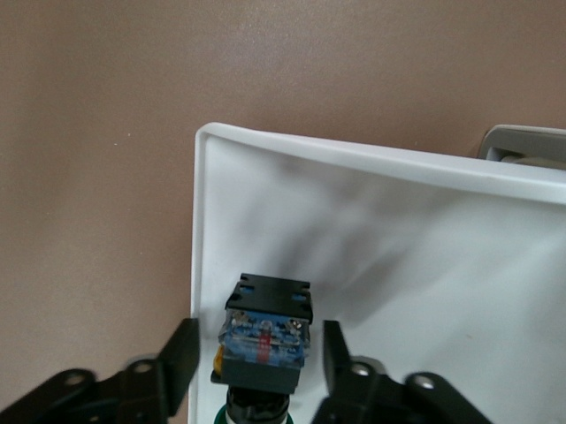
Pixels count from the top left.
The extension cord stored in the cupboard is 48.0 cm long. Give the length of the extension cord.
The extension cord is 48.0 cm long.

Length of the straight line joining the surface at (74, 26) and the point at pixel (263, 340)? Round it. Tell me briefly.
Straight line: 21 centimeters.

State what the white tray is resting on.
The white tray is on a brown surface.

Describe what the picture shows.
Two black gripper fingers are on either side of a small black and clear-blue component in a white tray on a brown surface.

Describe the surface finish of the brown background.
Plain, smooth and slightly shiny

